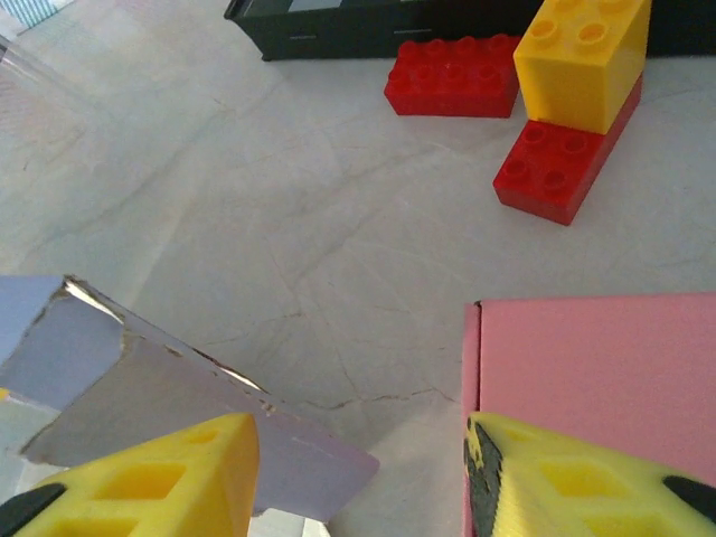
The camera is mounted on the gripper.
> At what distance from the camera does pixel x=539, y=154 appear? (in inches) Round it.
About 7 inches.
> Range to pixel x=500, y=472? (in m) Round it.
About 0.07 meters.
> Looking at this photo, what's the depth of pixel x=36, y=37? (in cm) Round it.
About 61 centimeters.
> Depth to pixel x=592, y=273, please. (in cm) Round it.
About 17 centimeters.
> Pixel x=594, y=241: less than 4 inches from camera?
No.
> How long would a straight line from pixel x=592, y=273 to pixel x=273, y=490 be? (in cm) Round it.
About 14 centimeters.
